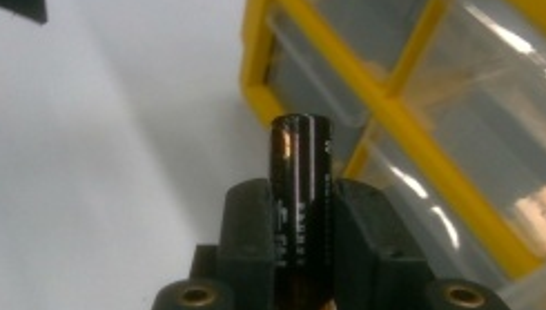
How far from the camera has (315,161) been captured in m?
0.09

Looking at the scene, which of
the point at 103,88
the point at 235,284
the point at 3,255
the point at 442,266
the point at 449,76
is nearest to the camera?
the point at 235,284

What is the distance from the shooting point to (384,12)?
265mm

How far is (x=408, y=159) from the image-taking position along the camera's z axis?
26.9 centimetres

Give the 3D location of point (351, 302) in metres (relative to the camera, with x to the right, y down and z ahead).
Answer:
(0.013, 0.024, 0.078)

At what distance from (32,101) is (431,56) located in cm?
30.1

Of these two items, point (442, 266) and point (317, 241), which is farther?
point (442, 266)

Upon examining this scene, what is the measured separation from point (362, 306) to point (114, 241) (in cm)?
27.4

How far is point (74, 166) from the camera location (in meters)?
0.35

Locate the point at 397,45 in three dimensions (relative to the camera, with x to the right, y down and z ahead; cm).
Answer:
(6.5, -5.7, 26.1)

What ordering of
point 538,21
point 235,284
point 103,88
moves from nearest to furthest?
point 235,284 < point 538,21 < point 103,88

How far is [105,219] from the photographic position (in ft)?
1.07

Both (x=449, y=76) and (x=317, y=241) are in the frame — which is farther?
(x=449, y=76)

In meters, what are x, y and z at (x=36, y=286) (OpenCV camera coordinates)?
(-0.146, 0.081, 0.288)

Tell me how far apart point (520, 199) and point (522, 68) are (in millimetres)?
61

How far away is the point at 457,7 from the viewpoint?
21.7cm

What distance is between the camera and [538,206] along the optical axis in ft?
0.71

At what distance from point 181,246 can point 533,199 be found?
0.692ft

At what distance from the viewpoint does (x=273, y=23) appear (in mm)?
345

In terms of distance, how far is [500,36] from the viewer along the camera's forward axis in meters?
0.20

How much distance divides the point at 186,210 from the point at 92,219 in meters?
0.06

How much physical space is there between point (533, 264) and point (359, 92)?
5.11 inches

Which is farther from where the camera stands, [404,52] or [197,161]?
[197,161]
